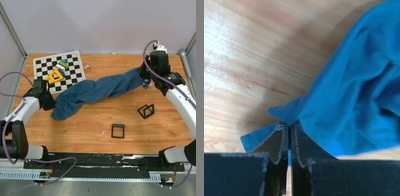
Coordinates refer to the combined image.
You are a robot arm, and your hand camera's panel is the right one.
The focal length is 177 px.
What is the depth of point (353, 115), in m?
0.192
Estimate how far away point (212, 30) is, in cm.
13.7
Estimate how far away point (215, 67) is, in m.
0.150
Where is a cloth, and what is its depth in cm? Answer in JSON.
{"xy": [381, 81], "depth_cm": 18.0}
